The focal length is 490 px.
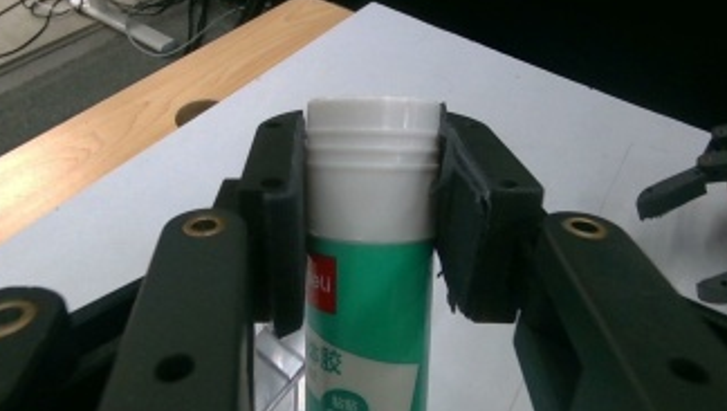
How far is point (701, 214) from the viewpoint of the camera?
0.377 m

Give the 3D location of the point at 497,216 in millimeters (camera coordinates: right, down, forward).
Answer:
(22, 2, 83)

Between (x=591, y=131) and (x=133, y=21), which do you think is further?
(x=133, y=21)

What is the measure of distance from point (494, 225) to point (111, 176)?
31.6 cm

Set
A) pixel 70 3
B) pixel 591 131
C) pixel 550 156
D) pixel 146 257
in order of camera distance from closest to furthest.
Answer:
1. pixel 146 257
2. pixel 550 156
3. pixel 591 131
4. pixel 70 3

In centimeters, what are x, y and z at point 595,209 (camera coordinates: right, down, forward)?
(17.0, 0.3, 36.7)

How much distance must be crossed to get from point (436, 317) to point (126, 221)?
0.671 feet

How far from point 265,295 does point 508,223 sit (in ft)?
0.143

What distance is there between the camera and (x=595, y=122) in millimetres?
439

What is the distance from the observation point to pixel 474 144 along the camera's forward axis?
98 mm

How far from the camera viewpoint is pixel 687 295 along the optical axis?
324 mm

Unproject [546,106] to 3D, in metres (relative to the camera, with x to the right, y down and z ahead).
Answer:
(0.164, -0.089, 0.446)

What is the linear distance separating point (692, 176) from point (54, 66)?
162.0 cm

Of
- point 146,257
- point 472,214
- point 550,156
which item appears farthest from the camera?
point 550,156

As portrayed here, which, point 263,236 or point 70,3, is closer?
point 263,236

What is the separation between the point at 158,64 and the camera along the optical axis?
1458 mm

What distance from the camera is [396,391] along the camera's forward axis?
4.13 inches

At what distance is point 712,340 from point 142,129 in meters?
0.411

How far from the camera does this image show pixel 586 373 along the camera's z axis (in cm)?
6.4

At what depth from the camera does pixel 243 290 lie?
65 millimetres

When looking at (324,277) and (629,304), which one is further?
(324,277)

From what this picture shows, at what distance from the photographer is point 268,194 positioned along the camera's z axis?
0.262ft
